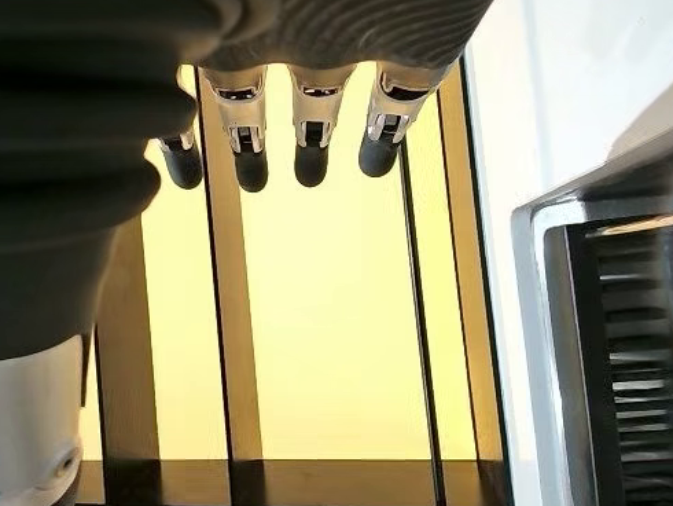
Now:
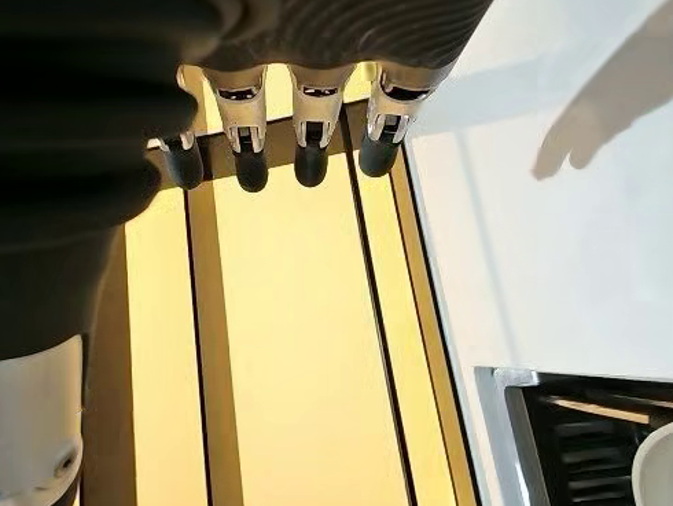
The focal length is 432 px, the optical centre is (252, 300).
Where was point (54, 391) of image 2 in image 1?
on the gripper
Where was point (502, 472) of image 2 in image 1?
[528, 304]
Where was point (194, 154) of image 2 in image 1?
on the gripper
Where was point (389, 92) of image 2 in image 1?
on the gripper
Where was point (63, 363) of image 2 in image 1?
on the gripper
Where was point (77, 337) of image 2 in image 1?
on the gripper
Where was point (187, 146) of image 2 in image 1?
on the gripper
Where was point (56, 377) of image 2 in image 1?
on the gripper
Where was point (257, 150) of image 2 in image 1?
on the gripper
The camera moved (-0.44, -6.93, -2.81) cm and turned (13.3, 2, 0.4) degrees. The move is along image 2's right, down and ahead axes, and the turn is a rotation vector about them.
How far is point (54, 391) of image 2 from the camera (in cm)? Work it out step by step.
Same point in image 1: it moves with the camera, so can't triangulate
Depth by eye ≈ 7.0 cm
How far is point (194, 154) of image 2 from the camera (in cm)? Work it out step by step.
Same point in image 1: it moves with the camera, so can't triangulate
Depth by eye ≈ 15.8 cm
